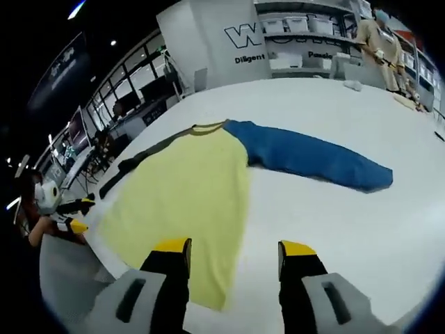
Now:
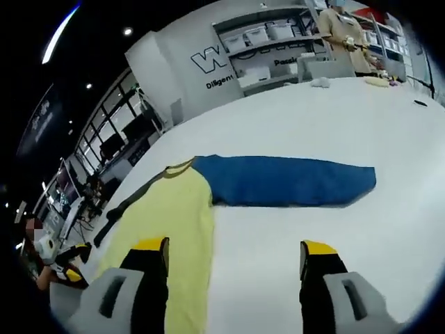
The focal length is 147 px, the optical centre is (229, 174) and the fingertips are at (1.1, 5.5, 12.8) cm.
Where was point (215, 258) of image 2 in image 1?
[251, 218]
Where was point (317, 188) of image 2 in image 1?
[346, 172]
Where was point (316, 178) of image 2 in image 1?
[346, 164]
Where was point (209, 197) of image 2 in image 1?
[245, 158]
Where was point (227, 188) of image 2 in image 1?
[264, 152]
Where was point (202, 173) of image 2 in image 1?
[236, 136]
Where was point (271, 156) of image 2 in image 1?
[306, 134]
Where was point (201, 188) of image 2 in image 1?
[236, 148]
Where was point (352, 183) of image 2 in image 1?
[374, 176]
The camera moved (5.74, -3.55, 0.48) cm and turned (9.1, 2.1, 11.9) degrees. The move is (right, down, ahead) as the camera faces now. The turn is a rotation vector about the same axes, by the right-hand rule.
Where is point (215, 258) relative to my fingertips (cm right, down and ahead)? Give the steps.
Same point in image 1: (251, 218)
Lens distortion: significant, but it mostly cancels in the depth
Without the rotation = (251, 218) rotated by (-9.1, -2.1, -11.9) degrees = (258, 239)
Parallax in x = 258 - 215 = 43 px
Pixels from centre = 258 - 229 = 29 px
Depth = (focal length * move right - pixels from centre * move ahead) / parallax = (147 * 5.74 - 29 * 0.48) / 43 = (843.78 - 13.92) / 43 = 829.86 / 43 = 19.3 cm
Right of the camera: about -2.1 cm
Down from the camera: about 12.6 cm
From the fingertips = (right, down, depth) - fingertips = (-2.1, 12.6, 19.3) - (1.1, 5.5, 12.8) = (-3.2, 7.1, 6.5) cm
Between the fingers? no
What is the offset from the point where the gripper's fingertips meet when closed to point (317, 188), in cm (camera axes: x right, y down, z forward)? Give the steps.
Same point in image 1: (346, 172)
Lens distortion: too large to triangulate
Estimated depth: about 19.9 cm
Right of the camera: about 13.6 cm
Down from the camera: about 2.2 cm
From the fingertips = (right, down, depth) - fingertips = (13.6, 2.2, 19.9) - (1.1, 5.5, 12.8) = (12.5, -3.3, 7.1) cm
Between the fingers? no
